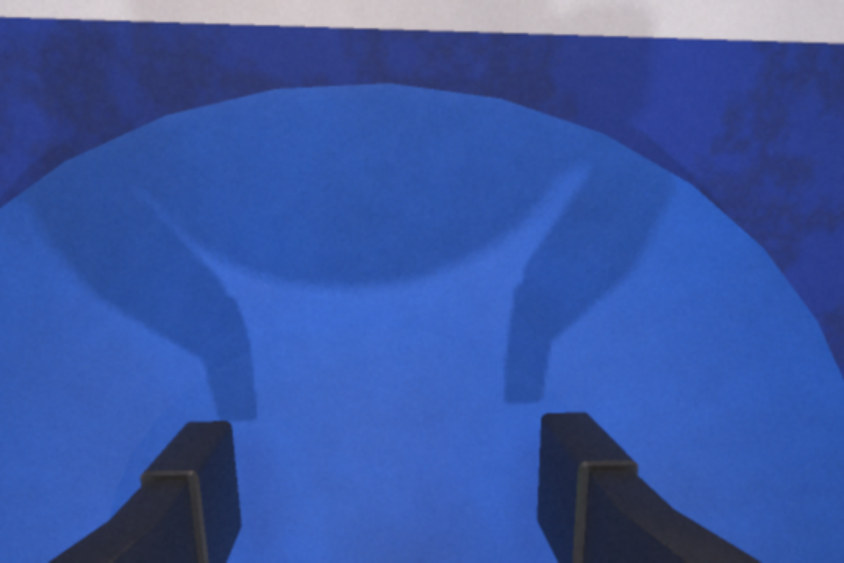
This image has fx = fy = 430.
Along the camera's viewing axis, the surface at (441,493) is 12 cm out.
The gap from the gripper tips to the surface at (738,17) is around 14 cm.
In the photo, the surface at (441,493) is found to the right of the gripper.
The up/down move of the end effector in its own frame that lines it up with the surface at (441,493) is 2 cm down.
